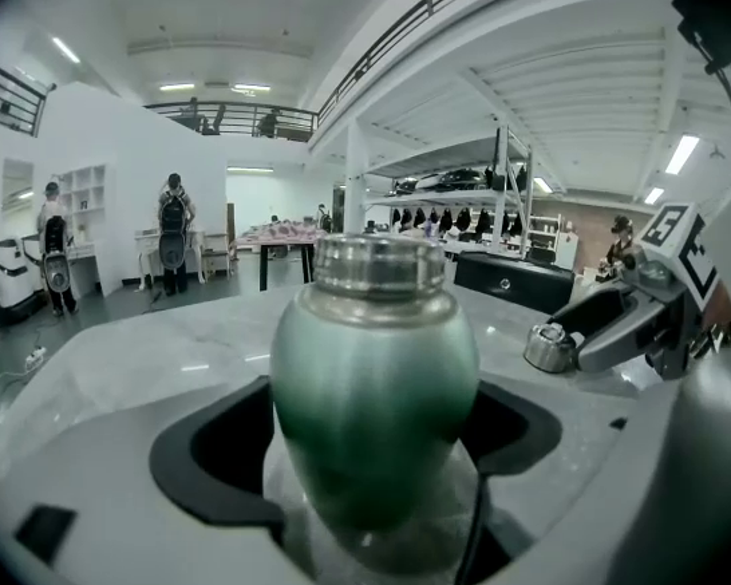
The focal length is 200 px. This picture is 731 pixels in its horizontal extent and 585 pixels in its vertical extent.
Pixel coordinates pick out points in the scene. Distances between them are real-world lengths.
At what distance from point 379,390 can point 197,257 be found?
3.494 metres

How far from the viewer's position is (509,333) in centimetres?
23.8

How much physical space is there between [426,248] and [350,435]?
75 mm

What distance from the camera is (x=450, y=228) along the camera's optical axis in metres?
2.254

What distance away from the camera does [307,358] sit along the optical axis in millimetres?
70

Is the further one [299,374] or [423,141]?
[423,141]

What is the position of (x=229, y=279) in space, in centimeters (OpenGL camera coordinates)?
(-220.3, 19.5, -292.7)

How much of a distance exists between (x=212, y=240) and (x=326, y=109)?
4206mm

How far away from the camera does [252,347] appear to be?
0.647ft

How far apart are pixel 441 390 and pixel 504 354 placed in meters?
0.182

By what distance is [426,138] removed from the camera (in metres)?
3.332

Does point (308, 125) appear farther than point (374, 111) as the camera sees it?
Yes

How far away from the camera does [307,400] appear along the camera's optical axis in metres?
0.069

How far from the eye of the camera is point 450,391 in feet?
0.229

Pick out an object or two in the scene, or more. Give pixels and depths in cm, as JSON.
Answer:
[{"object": "cup", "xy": [372, 390], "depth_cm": 6.6}]

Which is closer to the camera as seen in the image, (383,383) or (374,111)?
(383,383)

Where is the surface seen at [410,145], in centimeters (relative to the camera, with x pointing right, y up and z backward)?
(91.2, 299.2, -346.8)

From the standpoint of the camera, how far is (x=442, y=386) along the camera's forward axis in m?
0.069
